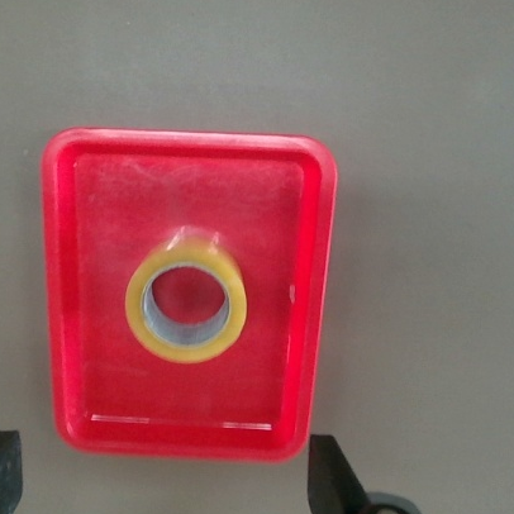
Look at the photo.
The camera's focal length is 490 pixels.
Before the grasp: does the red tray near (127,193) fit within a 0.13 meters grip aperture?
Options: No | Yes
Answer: No
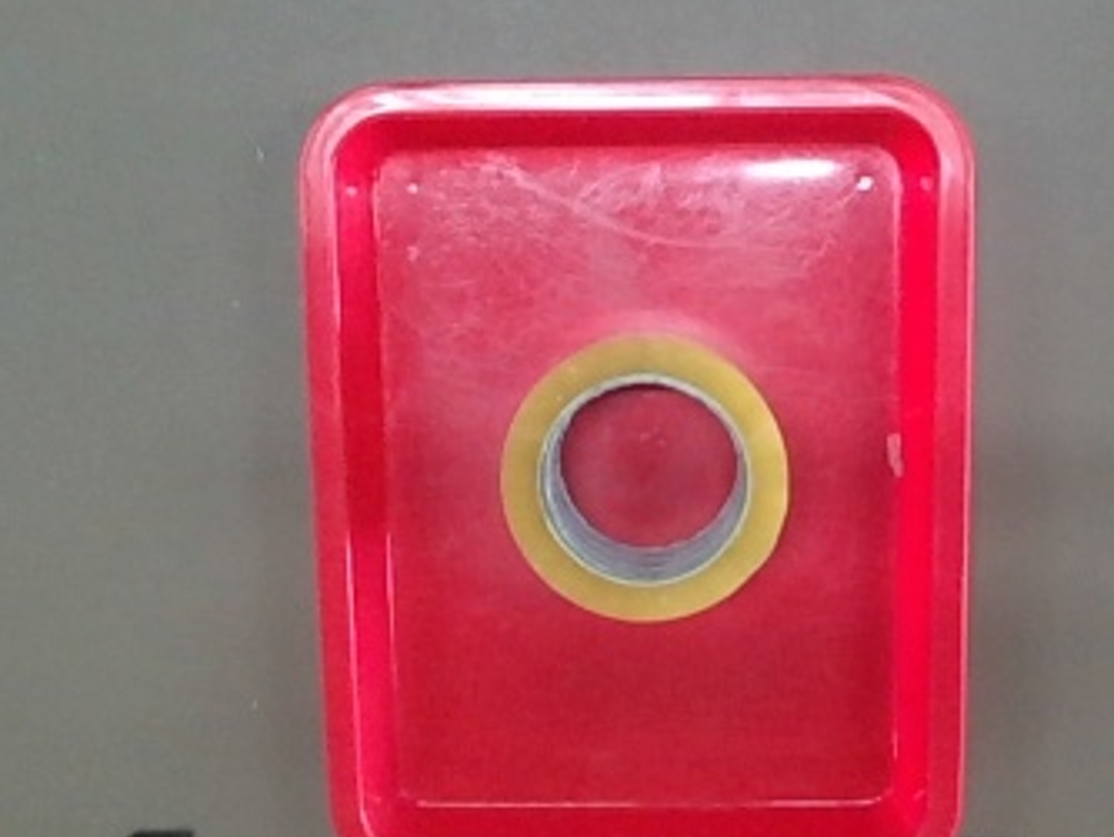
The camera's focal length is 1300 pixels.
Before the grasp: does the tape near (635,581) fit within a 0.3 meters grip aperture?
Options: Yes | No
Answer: Yes
